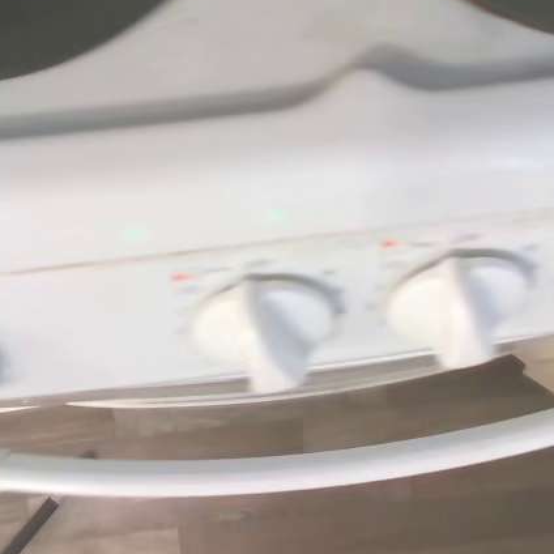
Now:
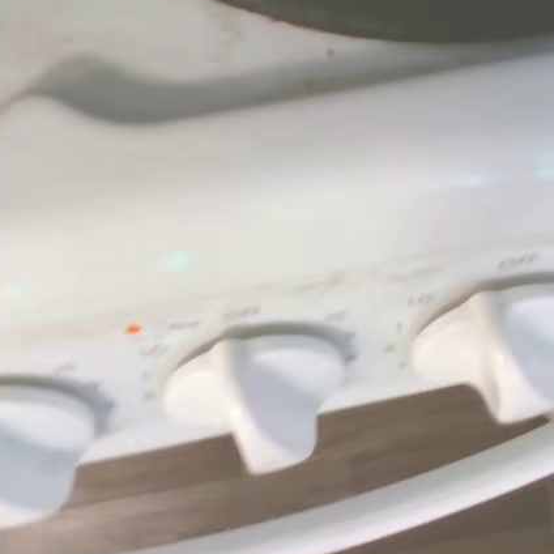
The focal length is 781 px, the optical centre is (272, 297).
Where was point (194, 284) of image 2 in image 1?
[447, 209]
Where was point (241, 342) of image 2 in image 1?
[463, 260]
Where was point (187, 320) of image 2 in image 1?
[427, 240]
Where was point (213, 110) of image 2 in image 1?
[471, 85]
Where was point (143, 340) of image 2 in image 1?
[391, 254]
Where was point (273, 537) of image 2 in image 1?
[423, 449]
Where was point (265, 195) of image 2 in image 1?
[515, 144]
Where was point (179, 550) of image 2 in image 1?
[346, 454]
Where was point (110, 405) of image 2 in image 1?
[344, 311]
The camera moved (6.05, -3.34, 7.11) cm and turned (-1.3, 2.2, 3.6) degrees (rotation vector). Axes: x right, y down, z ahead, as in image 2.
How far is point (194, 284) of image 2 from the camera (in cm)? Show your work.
In image 1: (447, 209)
Lens distortion: small
Without the rotation = (447, 209) rotated by (1.3, -2.2, -3.6) degrees = (410, 182)
Shift in x = 410 − 194 = 216 px
Pixels from centre = 410 − 272 = 138 px
Depth = (focal length × move right − pixels from centre × move ahead) ÷ shift = (781 × 6.05 − 138 × 7.11) ÷ 216 = (4725.05 − 981.18) ÷ 216 = 3743.87 ÷ 216 = 17.3 cm
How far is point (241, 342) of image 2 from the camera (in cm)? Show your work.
In image 1: (463, 260)
Lens distortion: small
Without the rotation = (463, 260) rotated by (1.3, -2.2, -3.6) degrees = (429, 232)
Shift in x = 429 − 241 = 188 px
Pixels from centre = 429 − 272 = 157 px
Depth = (focal length × move right − pixels from centre × move ahead) ÷ shift = (781 × 6.05 − 157 × 7.11) ÷ 188 = (4725.05 − 1116.27) ÷ 188 = 3608.78 ÷ 188 = 19.2 cm
